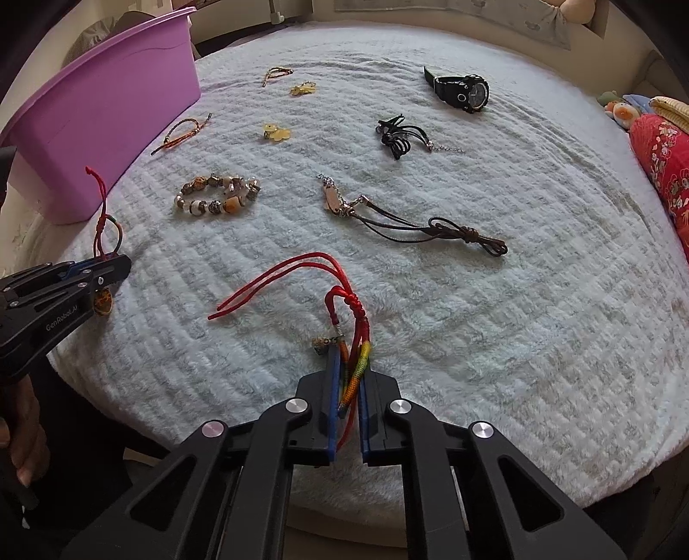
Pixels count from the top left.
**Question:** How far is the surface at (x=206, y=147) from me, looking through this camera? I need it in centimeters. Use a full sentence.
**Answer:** The estimated depth of the surface at (x=206, y=147) from the camera is 21.7 centimeters.

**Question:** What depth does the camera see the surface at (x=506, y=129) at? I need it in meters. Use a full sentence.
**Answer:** Seen from the camera, the surface at (x=506, y=129) lies at a depth of 0.222 meters.

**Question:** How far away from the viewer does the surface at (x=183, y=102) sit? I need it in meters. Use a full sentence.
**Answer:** In this image, the depth of the surface at (x=183, y=102) is roughly 0.280 meters.

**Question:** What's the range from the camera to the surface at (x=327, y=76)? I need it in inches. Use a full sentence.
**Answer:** Looking through the camera, the surface at (x=327, y=76) is about 11.5 inches away.

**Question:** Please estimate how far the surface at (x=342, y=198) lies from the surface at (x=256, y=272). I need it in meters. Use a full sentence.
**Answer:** Measured point to point, the surface at (x=342, y=198) and the surface at (x=256, y=272) are 0.074 meters apart.

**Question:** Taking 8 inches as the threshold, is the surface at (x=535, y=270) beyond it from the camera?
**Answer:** no

